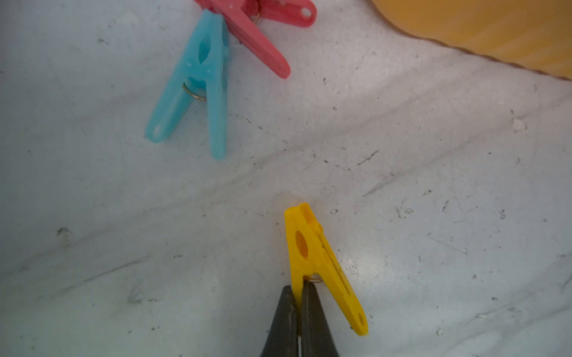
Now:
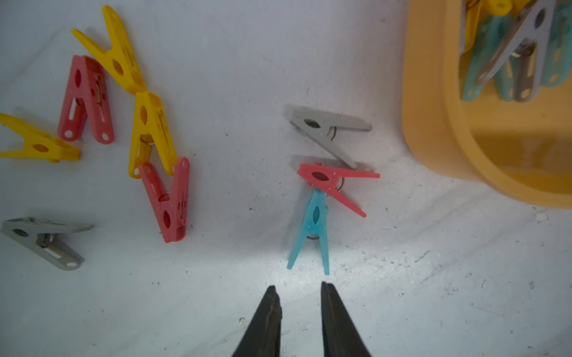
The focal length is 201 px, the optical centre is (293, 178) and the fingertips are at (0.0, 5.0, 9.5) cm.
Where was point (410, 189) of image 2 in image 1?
[360, 56]
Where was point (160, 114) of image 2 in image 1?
out of view
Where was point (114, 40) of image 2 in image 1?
out of view
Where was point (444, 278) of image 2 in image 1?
[396, 193]
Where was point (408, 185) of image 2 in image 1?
[357, 50]
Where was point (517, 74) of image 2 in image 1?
out of view
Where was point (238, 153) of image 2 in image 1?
out of view
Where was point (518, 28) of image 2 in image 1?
out of view
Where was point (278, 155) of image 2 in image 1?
out of view
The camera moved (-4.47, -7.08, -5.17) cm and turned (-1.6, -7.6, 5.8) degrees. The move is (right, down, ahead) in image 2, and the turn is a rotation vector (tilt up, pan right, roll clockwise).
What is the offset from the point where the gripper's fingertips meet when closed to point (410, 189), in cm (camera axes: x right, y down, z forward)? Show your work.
Match in image 1: (360, 56)
Lens distortion: small
Corrected for the turn = (360, 56) rotated by (1.6, 7.6, -5.8) degrees = (378, 34)
Parallax in y = 34 - 189 = -155 px
Pixels from centre = 34 - 178 = -144 px
Depth = (focal length * move down - pixels from centre * move ahead) / parallax = (201 * (-7.08) - (-144) * (-5.17)) / (-155) = (-1423.08 - 744.48) / (-155) = -2167.56 / (-155) = 14.0 cm
Right of the camera = (x - centre x) * depth / focal length = (410 - 293) * 14.0 / 201 = 8.1 cm
Down from the camera = (y - centre y) * depth / focal length = (189 - 178) * 14.0 / 201 = 0.8 cm
Offset = (right, down, depth) - fingertips = (8.1, 0.8, 14.0) - (0.0, 5.0, 9.5) = (8.1, -4.2, 4.5) cm
Would closing now pinch that exact spot? no
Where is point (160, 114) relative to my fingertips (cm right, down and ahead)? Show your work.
Match in image 1: out of view, so can't triangulate
Estimated depth ~ 13.7 cm
Right of the camera ~ -9.1 cm
Down from the camera ~ -4.2 cm
Offset = (right, down, depth) - fingertips = (-9.1, -4.2, 13.7) - (0.0, 5.0, 9.5) = (-9.1, -9.2, 4.2) cm
Would closing now pinch that exact spot? no
